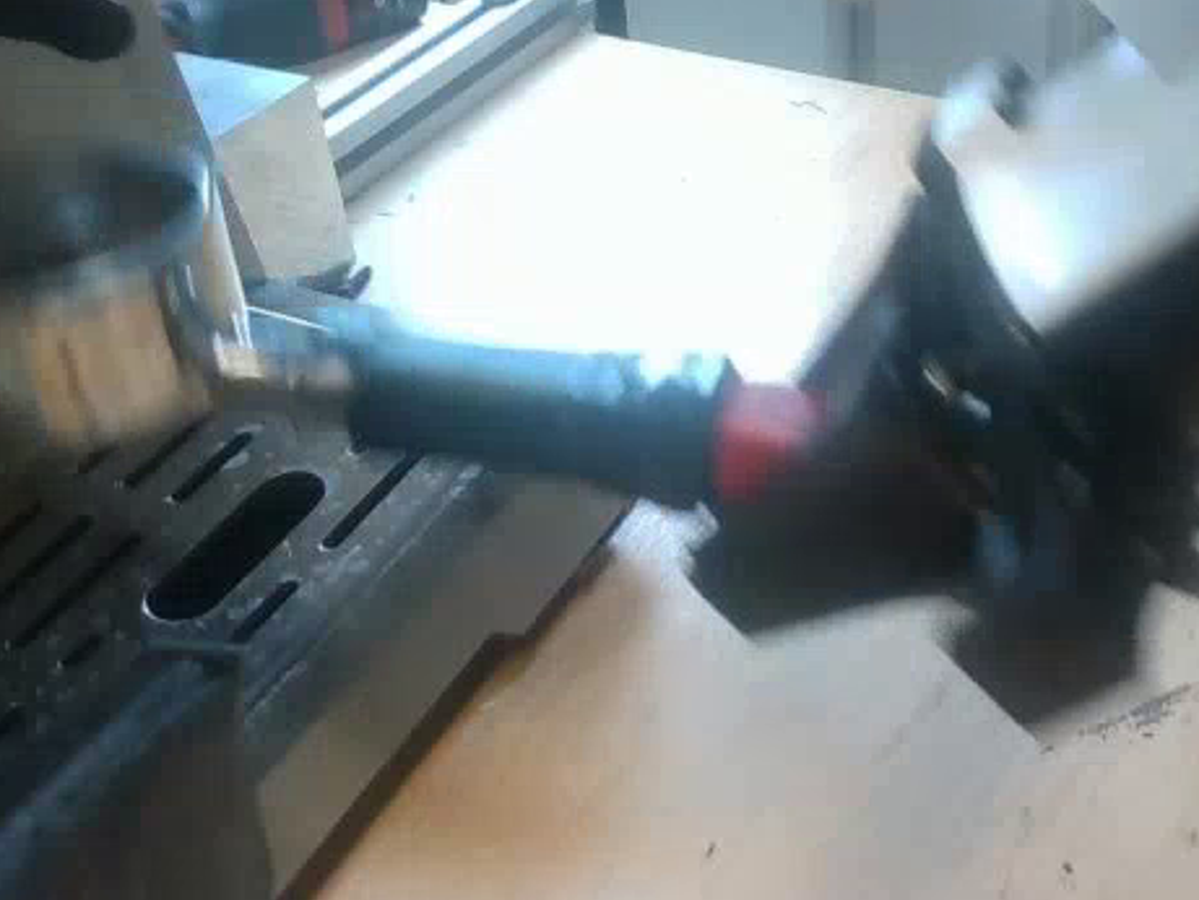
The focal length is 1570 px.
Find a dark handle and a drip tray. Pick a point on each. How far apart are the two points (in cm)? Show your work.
Dark handle: at (625, 425), depth: about 28.5 cm
Drip tray: at (347, 570), depth: about 38.4 cm
Difference in the image plane: about 8.5 cm
Depth difference = 38.4 - 28.5 = 9.9 cm
Straight-line distance = sqrt(difference in the image plane^2 + depth difference^2) = sqrt(8.5^2 + 9.9^2) = 13.0 cm
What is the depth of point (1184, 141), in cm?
21.7
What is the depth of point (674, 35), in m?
1.437
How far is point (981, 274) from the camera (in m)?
0.234
